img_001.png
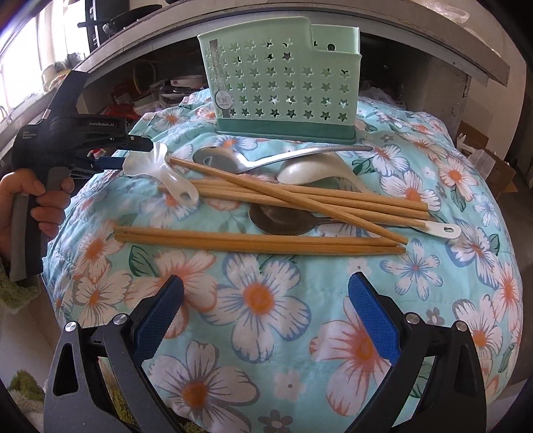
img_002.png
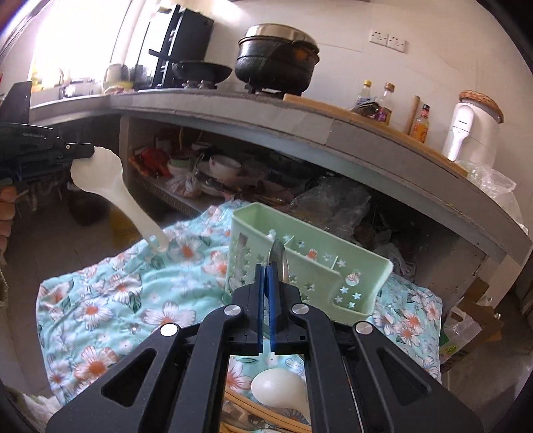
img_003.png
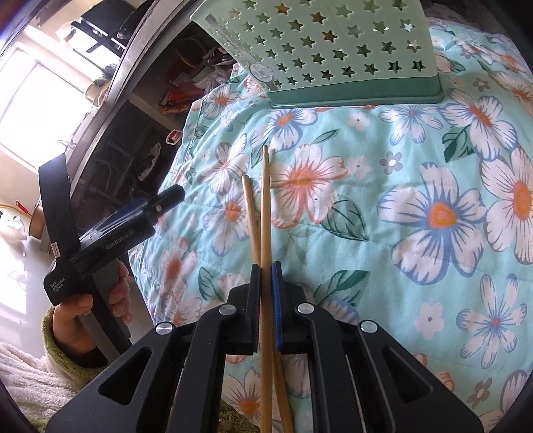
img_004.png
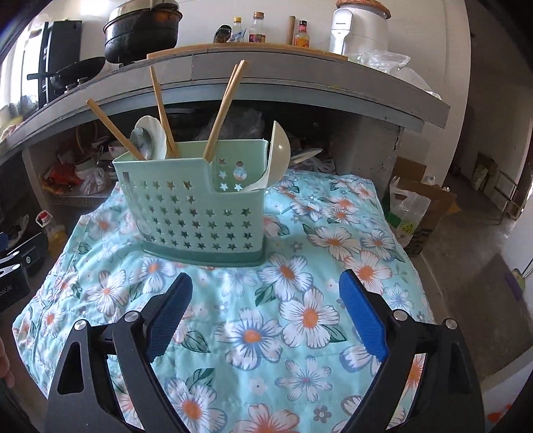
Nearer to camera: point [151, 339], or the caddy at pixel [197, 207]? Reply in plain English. Point [151, 339] is nearer the lens.
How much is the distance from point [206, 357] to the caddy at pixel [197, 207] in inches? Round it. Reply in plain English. Straight line: 6 inches.
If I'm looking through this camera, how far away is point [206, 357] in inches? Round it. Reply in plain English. The depth is 6 inches.
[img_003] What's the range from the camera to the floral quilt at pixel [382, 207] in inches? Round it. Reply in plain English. The floral quilt at pixel [382, 207] sits about 4 inches away.
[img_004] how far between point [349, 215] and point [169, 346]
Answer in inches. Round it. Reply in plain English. My estimate is 13 inches.
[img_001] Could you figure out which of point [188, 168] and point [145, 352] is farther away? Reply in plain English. Point [188, 168] is further.
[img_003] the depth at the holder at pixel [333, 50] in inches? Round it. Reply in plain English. Estimated at 4 inches.
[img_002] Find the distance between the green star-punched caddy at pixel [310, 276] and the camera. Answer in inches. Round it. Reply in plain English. Roughly 7 inches from the viewpoint.
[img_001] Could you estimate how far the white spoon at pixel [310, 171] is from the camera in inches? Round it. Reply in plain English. Approximately 6 inches.
